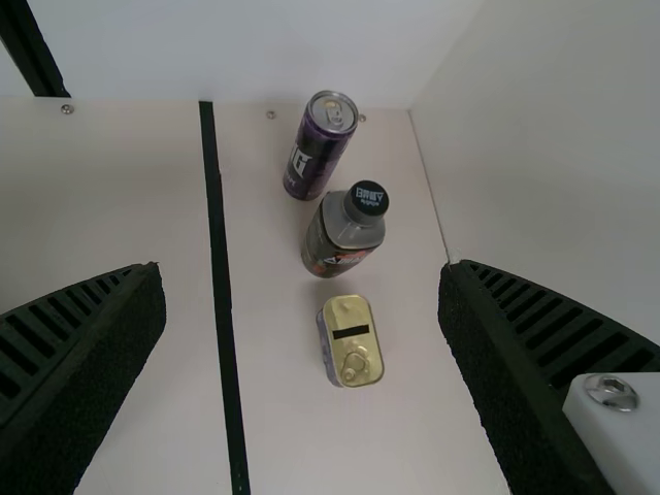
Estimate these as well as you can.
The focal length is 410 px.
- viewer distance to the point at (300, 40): 49.1 cm
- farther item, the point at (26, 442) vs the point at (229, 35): the point at (229, 35)
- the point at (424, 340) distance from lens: 52.0 cm
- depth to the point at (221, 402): 43.1 cm
